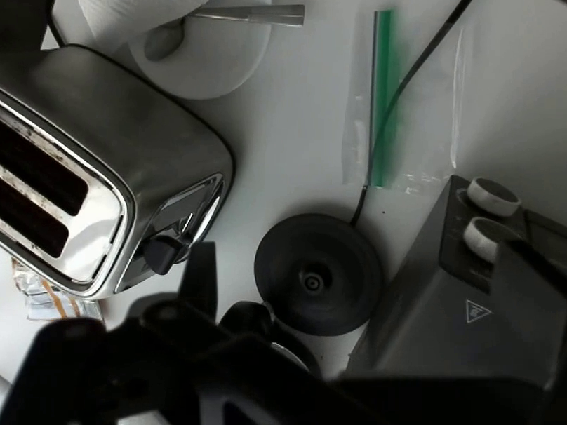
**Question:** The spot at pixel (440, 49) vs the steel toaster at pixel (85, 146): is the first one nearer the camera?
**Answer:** no

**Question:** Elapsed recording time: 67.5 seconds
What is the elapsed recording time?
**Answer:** 67.5 seconds

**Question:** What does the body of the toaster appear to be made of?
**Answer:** The body of the toaster appears to be made of metal.

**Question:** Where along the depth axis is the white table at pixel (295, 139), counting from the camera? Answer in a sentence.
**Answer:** The white table at pixel (295, 139) appears at a camera distance of 53.7 centimeters.

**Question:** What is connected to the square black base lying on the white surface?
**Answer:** The black base is round rather than square, and a dark cord is connected to it.

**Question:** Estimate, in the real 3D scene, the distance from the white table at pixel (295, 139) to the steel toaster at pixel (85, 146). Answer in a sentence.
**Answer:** A string stretched from the white table at pixel (295, 139) to the steel toaster at pixel (85, 146) would measure 21.6 centimeters.

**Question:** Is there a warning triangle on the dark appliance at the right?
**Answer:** Yes, there is.

